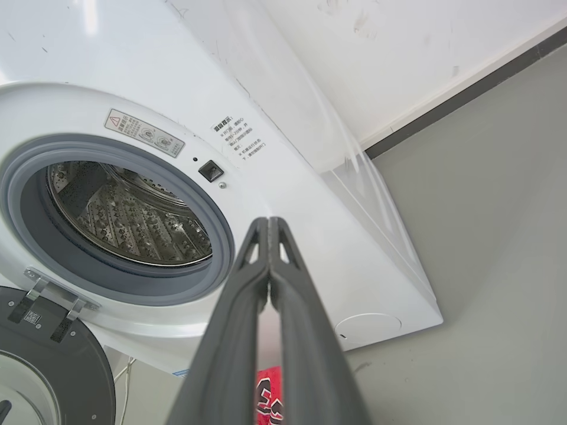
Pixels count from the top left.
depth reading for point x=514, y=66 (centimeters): 76.8
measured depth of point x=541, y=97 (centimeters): 68.5
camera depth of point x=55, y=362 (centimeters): 46.2
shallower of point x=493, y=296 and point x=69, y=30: point x=69, y=30
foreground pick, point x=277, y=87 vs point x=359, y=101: point x=277, y=87
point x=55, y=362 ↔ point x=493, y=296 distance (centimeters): 75.8
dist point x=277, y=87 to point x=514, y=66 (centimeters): 76.5
